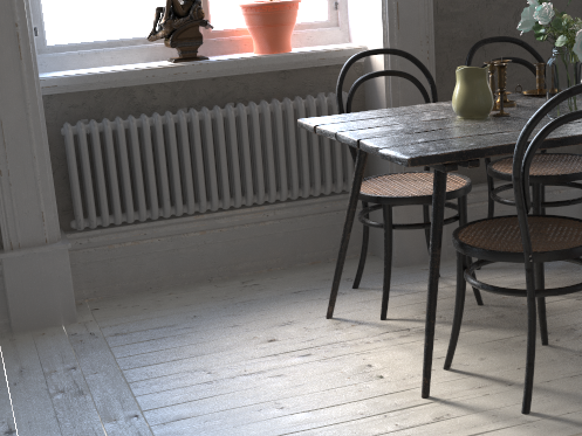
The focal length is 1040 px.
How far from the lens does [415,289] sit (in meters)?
4.01

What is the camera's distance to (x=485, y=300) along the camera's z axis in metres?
3.82

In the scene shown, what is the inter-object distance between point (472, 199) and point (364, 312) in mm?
880

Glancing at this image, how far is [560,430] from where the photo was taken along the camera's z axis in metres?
2.75

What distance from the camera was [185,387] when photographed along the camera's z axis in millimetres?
3229

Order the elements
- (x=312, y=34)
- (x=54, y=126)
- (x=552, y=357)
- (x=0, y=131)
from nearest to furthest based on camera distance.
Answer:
(x=552, y=357) → (x=0, y=131) → (x=54, y=126) → (x=312, y=34)

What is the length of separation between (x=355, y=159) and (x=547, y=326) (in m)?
0.95

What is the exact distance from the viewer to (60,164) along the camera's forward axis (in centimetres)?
405

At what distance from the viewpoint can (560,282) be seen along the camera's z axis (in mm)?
3962

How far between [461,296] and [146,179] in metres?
1.54

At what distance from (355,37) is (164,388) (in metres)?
1.88

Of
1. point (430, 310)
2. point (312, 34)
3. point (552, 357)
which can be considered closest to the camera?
point (430, 310)

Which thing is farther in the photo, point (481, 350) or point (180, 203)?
point (180, 203)

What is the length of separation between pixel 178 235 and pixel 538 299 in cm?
158

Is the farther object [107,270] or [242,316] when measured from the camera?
[107,270]

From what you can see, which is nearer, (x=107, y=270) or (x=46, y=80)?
(x=46, y=80)

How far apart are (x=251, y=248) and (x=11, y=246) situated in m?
1.02

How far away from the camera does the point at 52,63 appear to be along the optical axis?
4112 millimetres

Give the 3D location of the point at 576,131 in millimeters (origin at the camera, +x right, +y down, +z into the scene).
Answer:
(828, -251, 3005)

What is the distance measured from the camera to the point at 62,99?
400cm

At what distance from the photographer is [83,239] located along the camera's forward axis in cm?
409

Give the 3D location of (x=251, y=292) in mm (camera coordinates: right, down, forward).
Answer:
(-158, 298, 4111)

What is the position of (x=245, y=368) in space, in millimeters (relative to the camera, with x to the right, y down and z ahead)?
(-148, 488, 3340)
